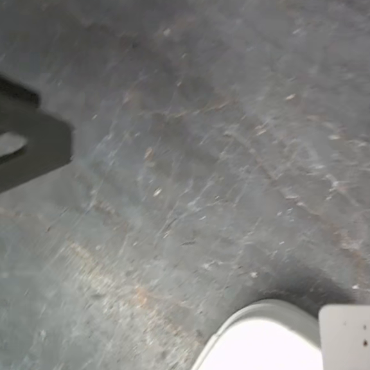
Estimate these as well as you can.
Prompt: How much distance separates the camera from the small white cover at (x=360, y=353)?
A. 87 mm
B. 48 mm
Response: A

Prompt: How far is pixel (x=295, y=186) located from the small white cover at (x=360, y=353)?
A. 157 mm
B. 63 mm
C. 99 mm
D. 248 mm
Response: A

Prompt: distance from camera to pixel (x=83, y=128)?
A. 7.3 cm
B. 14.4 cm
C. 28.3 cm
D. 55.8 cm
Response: C

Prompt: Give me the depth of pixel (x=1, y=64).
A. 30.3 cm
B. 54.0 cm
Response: A

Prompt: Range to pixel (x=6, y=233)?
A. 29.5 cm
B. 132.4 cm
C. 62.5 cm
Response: A

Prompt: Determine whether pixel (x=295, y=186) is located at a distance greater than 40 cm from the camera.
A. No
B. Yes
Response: A

